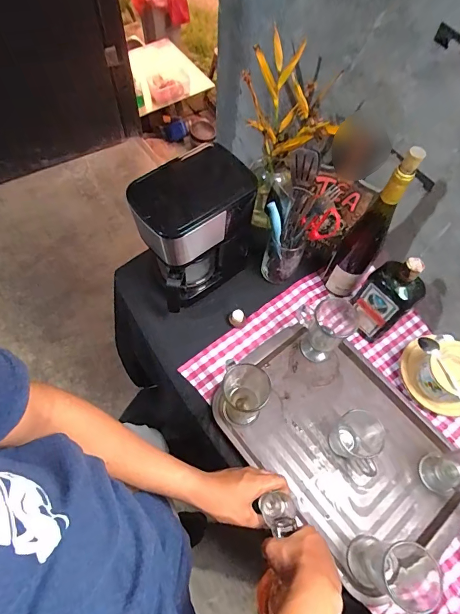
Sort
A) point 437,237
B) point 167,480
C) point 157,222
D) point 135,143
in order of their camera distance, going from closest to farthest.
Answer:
point 167,480 → point 157,222 → point 437,237 → point 135,143

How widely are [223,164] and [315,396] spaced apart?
0.461 m

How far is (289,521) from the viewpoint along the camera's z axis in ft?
1.647

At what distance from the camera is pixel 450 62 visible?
1.670 feet

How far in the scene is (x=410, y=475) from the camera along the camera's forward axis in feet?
2.165

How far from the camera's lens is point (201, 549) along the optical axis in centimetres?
122.9

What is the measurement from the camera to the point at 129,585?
0.996ft

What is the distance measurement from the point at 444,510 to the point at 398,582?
14.4 centimetres

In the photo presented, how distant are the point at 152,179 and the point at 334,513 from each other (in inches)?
24.99

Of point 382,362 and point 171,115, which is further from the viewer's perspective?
point 171,115

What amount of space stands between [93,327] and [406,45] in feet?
4.386

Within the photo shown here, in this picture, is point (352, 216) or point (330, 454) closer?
point (330, 454)

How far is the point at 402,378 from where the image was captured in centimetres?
72.2

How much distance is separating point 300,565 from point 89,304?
1.344m

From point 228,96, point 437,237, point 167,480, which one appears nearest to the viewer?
point 167,480

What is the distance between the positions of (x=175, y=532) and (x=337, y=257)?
1.810 ft

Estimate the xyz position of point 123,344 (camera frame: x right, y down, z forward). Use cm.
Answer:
(-39.9, 14.1, 140.0)

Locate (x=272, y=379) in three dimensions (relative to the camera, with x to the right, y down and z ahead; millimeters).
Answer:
(83, 142, 727)

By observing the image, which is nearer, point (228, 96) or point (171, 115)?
point (228, 96)

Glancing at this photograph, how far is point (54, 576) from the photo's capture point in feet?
0.765

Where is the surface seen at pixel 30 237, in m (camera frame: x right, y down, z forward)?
(-0.943, -0.330, 1.758)

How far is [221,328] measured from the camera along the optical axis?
77.4cm

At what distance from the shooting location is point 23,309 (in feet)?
5.042
